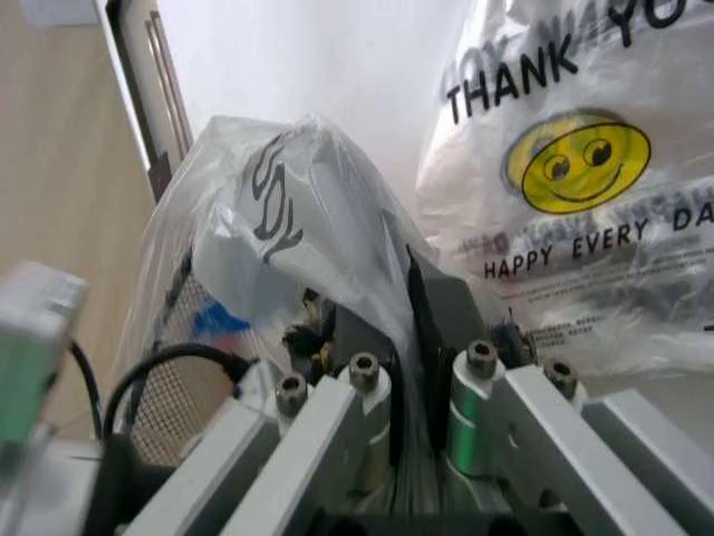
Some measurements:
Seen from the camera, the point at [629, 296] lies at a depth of 13.5 inches.
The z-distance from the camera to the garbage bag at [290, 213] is 5.3 inches.
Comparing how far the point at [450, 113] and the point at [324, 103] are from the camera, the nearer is the point at [450, 113].
